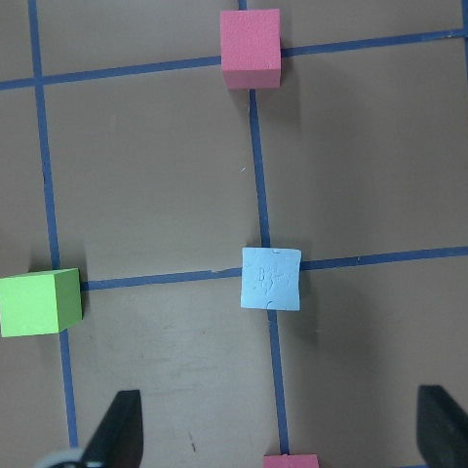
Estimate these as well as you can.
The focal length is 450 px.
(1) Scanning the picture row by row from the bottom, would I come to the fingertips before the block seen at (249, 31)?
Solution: yes
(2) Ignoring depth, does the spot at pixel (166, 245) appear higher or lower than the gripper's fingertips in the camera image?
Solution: higher
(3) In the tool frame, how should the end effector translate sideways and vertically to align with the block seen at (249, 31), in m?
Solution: 0.007 m left; 0.224 m up
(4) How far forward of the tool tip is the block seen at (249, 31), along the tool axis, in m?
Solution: 0.310 m
